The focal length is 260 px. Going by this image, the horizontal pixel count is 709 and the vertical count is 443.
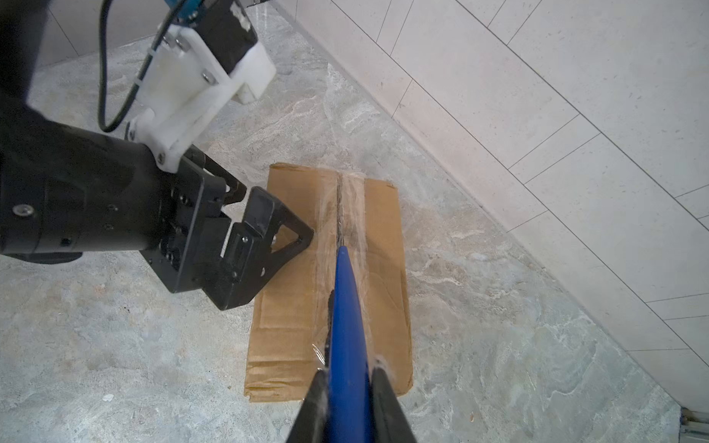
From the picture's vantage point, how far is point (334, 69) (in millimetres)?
561

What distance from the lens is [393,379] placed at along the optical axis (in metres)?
0.184

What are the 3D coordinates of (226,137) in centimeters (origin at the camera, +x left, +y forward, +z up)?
(20.8, 41.5, 12.6)

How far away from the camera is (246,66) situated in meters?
0.149

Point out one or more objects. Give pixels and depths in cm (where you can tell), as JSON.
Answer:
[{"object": "clear tape", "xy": [350, 201]}, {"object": "blue utility knife", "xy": [347, 317], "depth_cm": 10.5}, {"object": "box", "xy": [293, 292], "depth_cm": 19.1}, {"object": "back wall", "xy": [546, 111], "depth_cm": 40.6}]

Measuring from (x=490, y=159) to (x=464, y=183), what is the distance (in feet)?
0.232

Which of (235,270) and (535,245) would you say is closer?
(235,270)

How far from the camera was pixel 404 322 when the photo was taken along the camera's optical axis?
21.1 cm

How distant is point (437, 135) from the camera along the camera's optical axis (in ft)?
1.767

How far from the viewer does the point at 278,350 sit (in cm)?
17.3

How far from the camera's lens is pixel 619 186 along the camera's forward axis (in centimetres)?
39.8

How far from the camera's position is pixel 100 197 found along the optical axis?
111 mm

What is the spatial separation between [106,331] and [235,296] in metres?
0.254

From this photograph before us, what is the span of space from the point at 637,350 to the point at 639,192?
31.9 centimetres

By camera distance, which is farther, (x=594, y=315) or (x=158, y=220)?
(x=594, y=315)

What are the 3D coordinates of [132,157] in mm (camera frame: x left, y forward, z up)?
(110, 125, 30)

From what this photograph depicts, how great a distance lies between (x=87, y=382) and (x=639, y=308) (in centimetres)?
80.6

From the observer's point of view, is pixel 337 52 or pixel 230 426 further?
pixel 337 52
